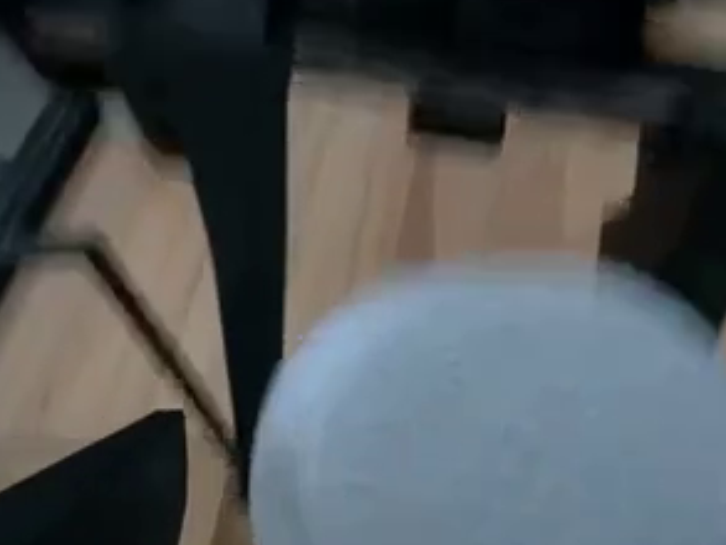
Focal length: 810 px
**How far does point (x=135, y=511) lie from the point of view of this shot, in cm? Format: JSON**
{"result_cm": 8.6}

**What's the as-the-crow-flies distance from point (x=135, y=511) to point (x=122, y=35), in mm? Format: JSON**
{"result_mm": 79}

